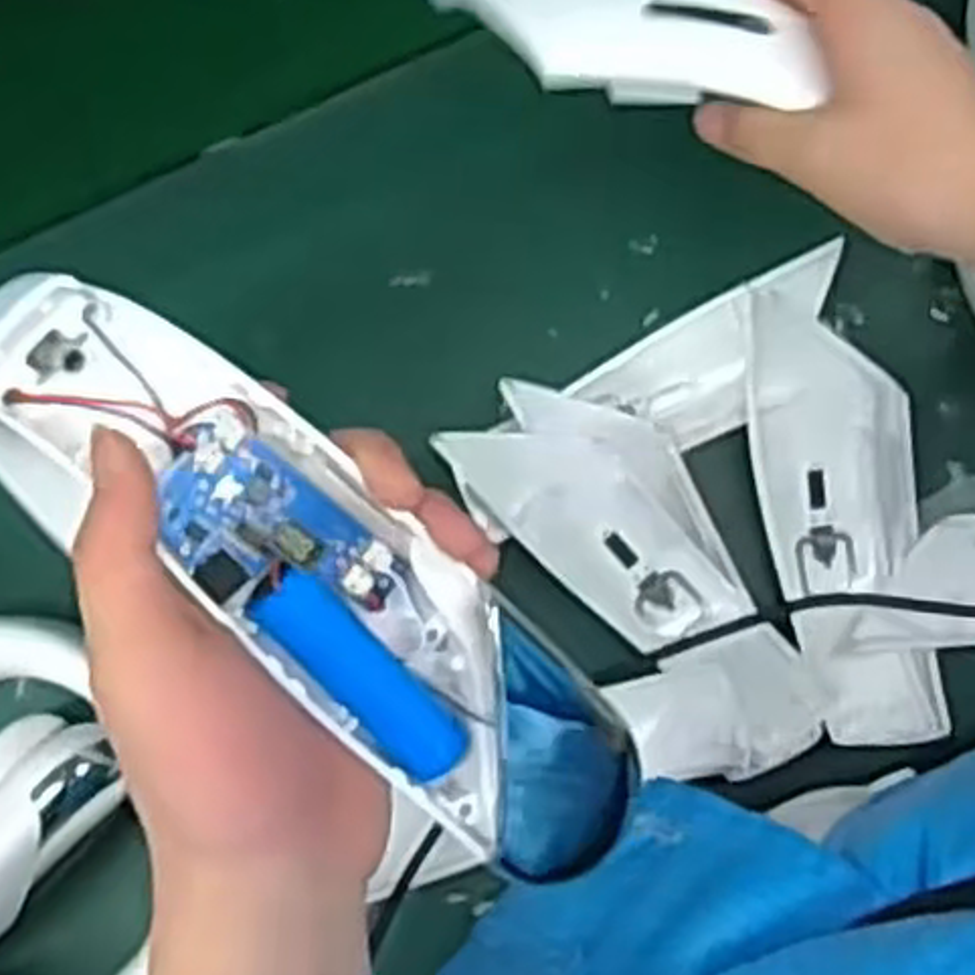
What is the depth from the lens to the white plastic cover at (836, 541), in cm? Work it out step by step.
Edges: (789, 290), (848, 748)
Real size across the line of sight ≈ 18.5 cm
Size in pixels = sqrt((848 - 789)^2 + (748 - 290)^2) = 462 px
Focal length ≈ 1400 px
Depth = focal length * real size / size in pixels = 1400 * 18.5 / 462 = 56.1 cm
